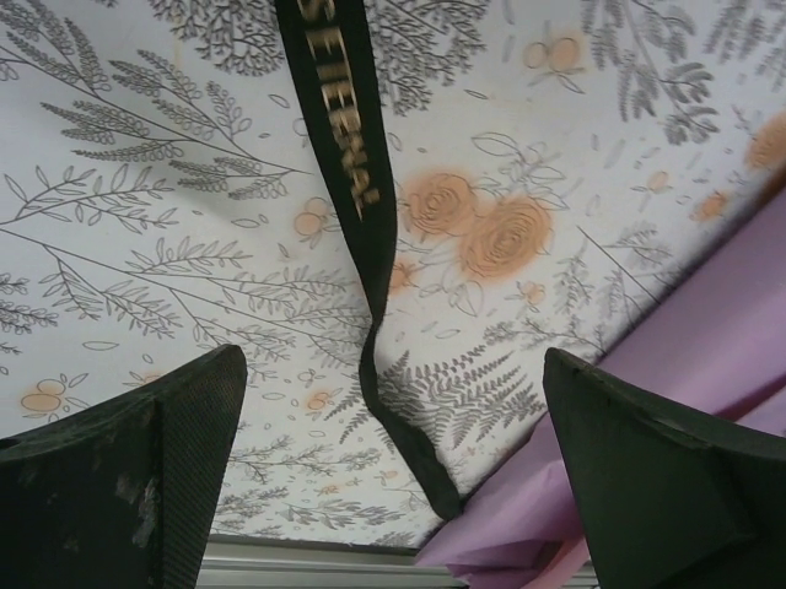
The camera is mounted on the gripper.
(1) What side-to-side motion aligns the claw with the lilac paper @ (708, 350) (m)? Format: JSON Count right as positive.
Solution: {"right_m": 0.169}
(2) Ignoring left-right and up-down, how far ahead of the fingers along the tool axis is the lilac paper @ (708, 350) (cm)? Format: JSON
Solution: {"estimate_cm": 6.2}
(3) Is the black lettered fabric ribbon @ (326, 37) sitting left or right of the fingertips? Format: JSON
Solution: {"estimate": "left"}
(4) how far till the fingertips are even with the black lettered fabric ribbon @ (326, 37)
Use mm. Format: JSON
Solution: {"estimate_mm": 64}
